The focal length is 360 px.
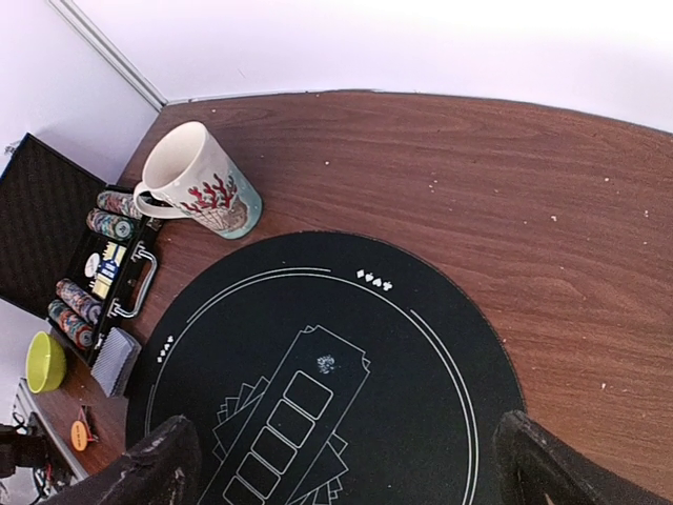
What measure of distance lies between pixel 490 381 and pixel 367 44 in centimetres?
41.9

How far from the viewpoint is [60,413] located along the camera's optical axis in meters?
0.45

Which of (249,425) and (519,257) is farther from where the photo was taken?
(249,425)

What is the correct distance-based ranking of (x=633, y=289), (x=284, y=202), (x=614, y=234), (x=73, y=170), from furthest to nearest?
(x=73, y=170) → (x=284, y=202) → (x=614, y=234) → (x=633, y=289)

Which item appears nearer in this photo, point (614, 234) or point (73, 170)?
point (614, 234)

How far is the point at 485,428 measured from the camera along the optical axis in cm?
26.7

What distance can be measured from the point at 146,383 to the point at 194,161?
301 millimetres

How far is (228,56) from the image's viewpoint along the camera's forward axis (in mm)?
527

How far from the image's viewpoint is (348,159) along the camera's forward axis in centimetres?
44.2

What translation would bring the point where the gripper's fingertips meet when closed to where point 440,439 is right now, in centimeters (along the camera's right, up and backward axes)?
(8.5, -11.1, -18.4)

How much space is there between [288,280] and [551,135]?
0.35 m

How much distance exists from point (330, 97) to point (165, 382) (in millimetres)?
463

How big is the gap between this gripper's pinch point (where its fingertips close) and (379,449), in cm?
23.8

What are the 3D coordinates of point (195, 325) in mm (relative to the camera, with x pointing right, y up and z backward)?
(-184, -95, -417)

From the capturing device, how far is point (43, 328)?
56.1 cm

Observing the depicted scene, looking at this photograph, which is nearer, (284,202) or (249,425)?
(249,425)

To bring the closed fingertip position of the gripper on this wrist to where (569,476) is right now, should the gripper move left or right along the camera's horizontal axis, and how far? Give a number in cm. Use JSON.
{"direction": "right", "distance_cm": 4.8}

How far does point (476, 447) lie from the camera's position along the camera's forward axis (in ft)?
0.86

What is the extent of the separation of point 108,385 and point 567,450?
522mm

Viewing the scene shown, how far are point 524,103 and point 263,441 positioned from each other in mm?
498

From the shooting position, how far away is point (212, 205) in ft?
1.25

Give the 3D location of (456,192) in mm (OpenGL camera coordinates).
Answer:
(125, 63, -371)

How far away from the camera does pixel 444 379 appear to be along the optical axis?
0.30 m

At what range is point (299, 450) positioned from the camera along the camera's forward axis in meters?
0.31

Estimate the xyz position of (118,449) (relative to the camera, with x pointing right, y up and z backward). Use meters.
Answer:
(-0.317, -0.283, -0.384)

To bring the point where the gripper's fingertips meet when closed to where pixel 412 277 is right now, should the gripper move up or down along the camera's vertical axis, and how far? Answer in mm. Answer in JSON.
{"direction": "up", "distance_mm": 28}

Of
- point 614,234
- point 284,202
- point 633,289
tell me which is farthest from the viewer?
point 284,202
